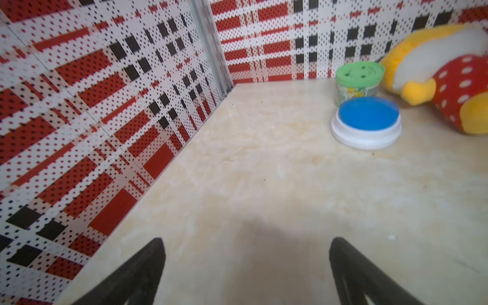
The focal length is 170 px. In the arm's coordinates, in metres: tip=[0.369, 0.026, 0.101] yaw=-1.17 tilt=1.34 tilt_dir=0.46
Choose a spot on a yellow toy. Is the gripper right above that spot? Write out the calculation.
Yellow toy: at (436, 65)
Spot straight below the gripper: (271, 293)
Gap right in the picture ≈ 0.258 m
Gap up in the picture ≈ 0.208 m
Picture right, in the arm's axes = (cos(yaw), sin(yaw)) = (cos(-1.17), sin(-1.17)) = (0.390, -0.921)
Picture up, in the arm's axes = (-sin(yaw), cos(yaw)) = (0.921, 0.390)
Move = gap right × picture right + gap up × picture up = 0.258 × (0.390, -0.921) + 0.208 × (0.921, 0.390) = (0.292, -0.156) m
New position = tip + move = (0.369, 0.026) + (0.292, -0.156) = (0.661, -0.130) m
Distance to move = √(0.292² + (-0.156)²) = 0.331 m
Lined up (within 0.02 m)? 0.331 ≥ 0.02, so no
